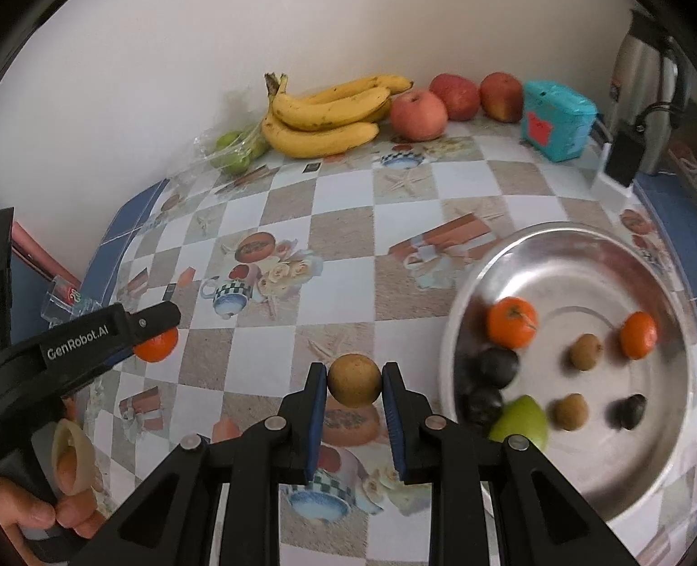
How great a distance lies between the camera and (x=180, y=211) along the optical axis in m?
0.387

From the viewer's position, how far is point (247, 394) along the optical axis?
0.681 ft

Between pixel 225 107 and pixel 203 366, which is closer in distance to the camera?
pixel 203 366

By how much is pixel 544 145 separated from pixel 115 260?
0.740m

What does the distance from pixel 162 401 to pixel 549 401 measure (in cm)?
35.1

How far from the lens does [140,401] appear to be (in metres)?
0.232

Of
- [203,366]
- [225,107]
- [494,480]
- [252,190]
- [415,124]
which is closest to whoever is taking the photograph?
[494,480]

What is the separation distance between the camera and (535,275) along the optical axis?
0.186 meters

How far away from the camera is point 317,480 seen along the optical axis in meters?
0.158

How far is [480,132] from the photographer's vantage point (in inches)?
11.91

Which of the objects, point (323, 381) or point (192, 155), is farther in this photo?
point (192, 155)

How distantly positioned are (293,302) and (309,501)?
0.165 meters

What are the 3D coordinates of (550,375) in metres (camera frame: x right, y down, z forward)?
(0.145, 0.064, 0.152)

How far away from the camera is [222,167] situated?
1.195 feet

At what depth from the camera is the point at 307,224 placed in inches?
11.18

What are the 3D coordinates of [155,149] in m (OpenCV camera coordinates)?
(-0.432, -0.308, 0.463)

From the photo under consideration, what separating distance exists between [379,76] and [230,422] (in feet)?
1.456

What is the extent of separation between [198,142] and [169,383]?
43.4cm

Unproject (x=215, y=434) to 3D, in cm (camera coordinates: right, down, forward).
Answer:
(-11.6, 12.9, 19.4)

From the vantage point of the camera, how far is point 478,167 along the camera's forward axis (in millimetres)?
266

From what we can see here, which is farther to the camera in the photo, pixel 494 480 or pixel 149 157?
pixel 149 157

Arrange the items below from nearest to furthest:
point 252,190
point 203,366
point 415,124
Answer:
1. point 203,366
2. point 415,124
3. point 252,190

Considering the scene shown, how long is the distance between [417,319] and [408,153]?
0.690 ft
